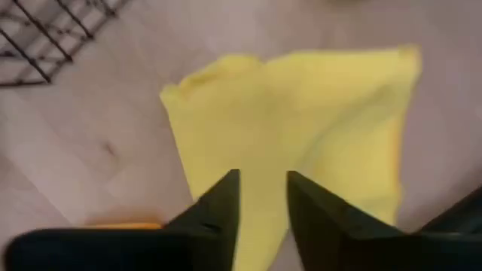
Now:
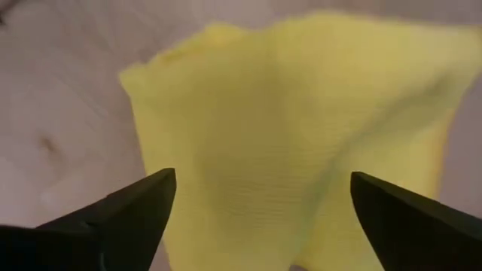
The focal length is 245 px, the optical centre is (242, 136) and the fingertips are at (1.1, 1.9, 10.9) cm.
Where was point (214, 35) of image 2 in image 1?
[226, 65]
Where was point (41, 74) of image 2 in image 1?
[102, 95]
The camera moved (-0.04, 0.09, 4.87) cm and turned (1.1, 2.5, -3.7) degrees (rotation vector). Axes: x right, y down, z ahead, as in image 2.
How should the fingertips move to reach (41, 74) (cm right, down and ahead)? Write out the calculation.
Same point in image 1: (102, 95)
Lens distortion: small
Corrected for the turn = (102, 95) rotated by (-1.1, -2.5, 3.7) degrees = (91, 89)
Shift in x = 91 - 41 = 50 px
Pixels from centre = 91 - 242 = -151 px
Depth = (focal length * move right - pixels from centre * move ahead) / shift = (245 * (-0.04) - (-151) * 4.87) / 50 = (-9.8 - (-735.37)) / 50 = 725.57 / 50 = 14.5 cm
Right of the camera ~ -12.0 cm
Down from the camera ~ -3.8 cm
From the fingertips = (right, down, depth) - fingertips = (-12.0, -3.8, 14.5) - (1.1, 1.9, 10.9) = (-13.1, -5.7, 3.6) cm
Between the fingers? no
